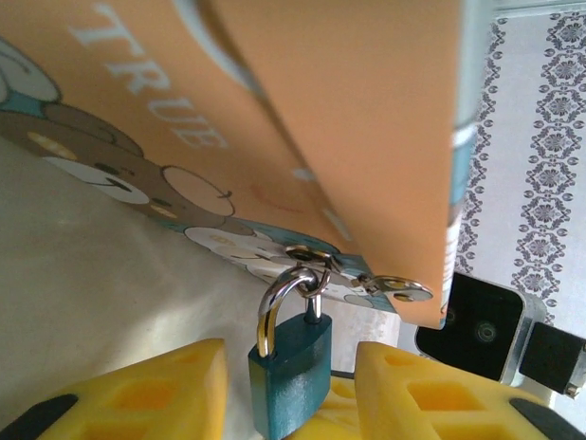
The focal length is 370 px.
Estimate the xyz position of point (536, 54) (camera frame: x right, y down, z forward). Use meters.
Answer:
(0.414, -0.282, 0.635)

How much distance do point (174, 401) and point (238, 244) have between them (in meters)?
0.045

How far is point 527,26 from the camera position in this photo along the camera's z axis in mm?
640

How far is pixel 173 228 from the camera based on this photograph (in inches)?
4.00

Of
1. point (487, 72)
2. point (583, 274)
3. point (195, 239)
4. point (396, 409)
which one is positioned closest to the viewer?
point (396, 409)

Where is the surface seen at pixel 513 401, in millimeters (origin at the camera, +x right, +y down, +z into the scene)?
(38, 31, 63)

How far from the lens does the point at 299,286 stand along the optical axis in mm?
91

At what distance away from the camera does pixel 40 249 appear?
0.072 metres

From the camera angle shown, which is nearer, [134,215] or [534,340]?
[134,215]

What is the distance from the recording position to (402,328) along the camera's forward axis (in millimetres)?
706

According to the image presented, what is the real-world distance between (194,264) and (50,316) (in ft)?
0.150

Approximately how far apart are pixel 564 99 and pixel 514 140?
0.315ft

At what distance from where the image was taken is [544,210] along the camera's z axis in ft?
2.065

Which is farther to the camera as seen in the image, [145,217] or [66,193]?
[145,217]

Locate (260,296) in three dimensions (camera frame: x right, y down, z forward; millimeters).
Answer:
(-14, 32, 159)

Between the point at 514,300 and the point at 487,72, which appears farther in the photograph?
the point at 487,72

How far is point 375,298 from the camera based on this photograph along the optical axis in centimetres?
11.6

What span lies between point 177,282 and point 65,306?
1.37 inches

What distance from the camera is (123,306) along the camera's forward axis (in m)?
0.092

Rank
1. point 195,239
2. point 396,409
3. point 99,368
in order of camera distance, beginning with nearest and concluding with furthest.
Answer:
point 396,409 → point 99,368 → point 195,239

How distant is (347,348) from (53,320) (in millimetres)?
270

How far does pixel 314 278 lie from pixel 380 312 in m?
0.381

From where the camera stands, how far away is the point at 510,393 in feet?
0.218
